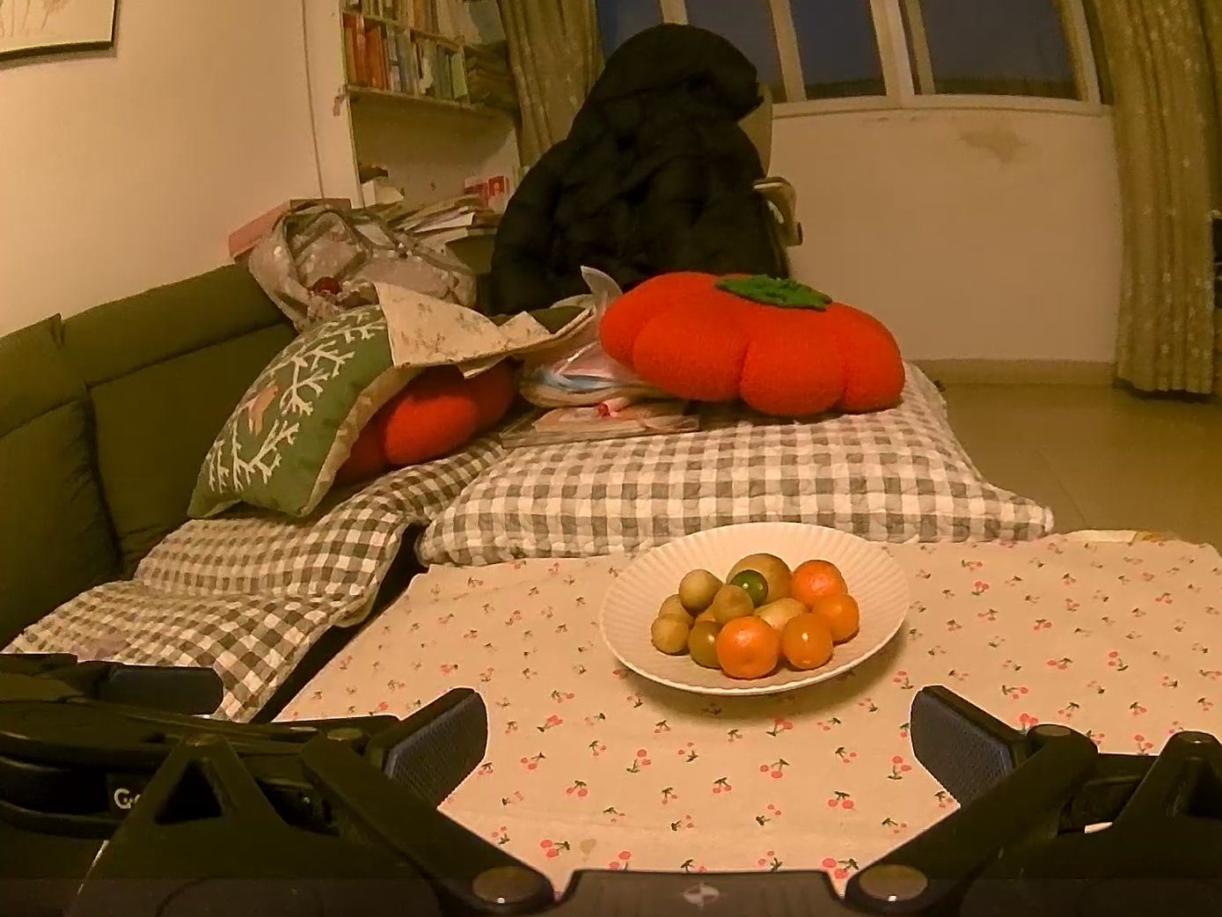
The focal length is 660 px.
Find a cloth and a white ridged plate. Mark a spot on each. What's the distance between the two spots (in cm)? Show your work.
Cloth: pixel (647, 187), depth ~ 128.3 cm
White ridged plate: pixel (872, 575), depth ~ 47.1 cm
Offset in the image plane ~ 83.4 cm
Depth offset = 128.3 - 47.1 = 81.2 cm
Straight-line distance = sqrt(offset in the image plane**2 + depth offset**2) = sqrt(83.4**2 + 81.2**2) = 116.4 cm
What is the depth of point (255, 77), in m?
1.067
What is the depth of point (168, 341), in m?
0.806
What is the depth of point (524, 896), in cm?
5.4
